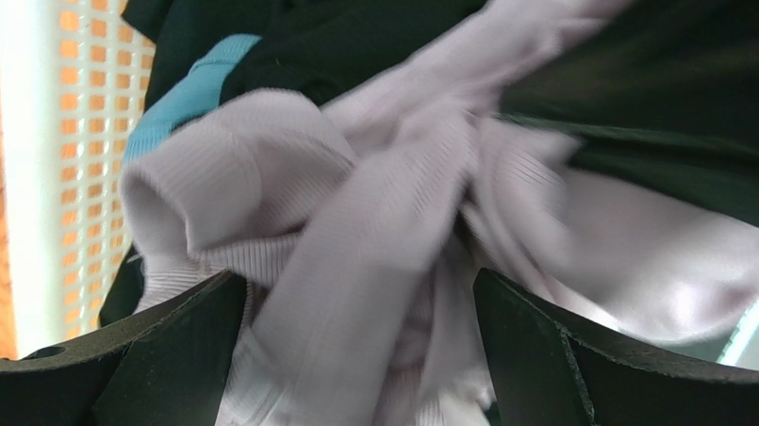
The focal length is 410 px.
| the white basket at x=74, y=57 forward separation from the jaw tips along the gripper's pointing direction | 7.9 cm. |
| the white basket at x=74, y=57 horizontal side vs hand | Left. |
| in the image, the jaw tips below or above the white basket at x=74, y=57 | Below. |
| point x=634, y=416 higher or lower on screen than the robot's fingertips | Lower. |
